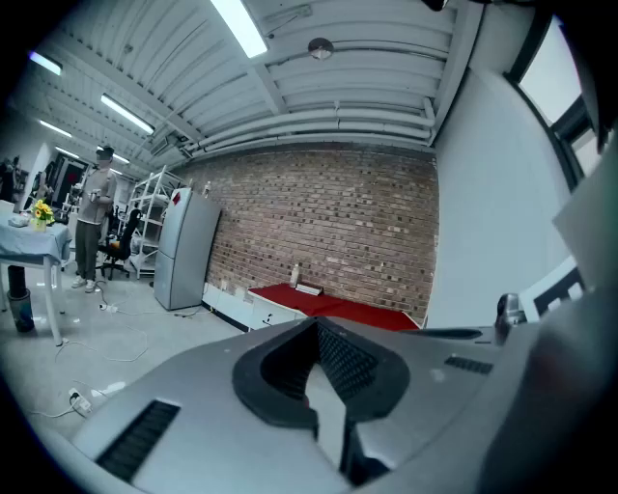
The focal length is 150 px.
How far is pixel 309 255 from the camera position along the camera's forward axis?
4.814 feet

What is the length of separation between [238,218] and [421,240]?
2111 millimetres

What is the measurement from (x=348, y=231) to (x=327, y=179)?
628mm

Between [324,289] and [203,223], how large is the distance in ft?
5.573

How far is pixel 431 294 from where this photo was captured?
43.33 inches

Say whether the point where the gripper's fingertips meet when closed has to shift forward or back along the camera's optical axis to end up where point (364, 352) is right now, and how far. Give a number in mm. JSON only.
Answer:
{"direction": "back", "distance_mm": 49}

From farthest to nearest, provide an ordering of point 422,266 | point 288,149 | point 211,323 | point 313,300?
point 288,149 > point 211,323 > point 422,266 > point 313,300

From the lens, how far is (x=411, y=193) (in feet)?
4.136

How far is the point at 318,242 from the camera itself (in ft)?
4.788

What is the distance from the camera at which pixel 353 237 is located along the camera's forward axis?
1.370 m

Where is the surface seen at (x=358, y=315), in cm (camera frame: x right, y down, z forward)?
(32.6, 47.0, 93.1)

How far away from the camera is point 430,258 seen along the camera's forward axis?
114.9 centimetres

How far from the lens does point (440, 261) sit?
1066 millimetres

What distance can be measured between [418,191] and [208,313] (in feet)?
9.519

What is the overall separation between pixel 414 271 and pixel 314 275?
96.1 centimetres

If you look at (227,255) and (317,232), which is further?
(227,255)

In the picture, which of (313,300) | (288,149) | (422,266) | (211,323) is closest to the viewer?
(313,300)

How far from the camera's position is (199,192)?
216.2 cm

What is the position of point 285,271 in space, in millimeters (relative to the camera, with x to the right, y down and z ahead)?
(-279, 257, 1516)

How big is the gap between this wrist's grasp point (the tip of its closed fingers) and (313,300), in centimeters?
99.9

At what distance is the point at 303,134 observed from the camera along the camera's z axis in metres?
1.531

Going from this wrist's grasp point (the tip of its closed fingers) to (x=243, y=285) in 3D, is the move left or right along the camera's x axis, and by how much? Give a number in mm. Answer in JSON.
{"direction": "left", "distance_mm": 829}

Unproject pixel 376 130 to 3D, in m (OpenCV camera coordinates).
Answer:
(0.673, -1.225, 1.209)

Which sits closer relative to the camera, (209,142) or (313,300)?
(313,300)

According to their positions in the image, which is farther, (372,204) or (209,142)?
(209,142)

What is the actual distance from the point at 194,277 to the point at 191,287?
137mm

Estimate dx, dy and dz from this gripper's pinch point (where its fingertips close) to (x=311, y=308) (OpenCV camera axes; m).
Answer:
(-0.009, 0.323, 0.748)
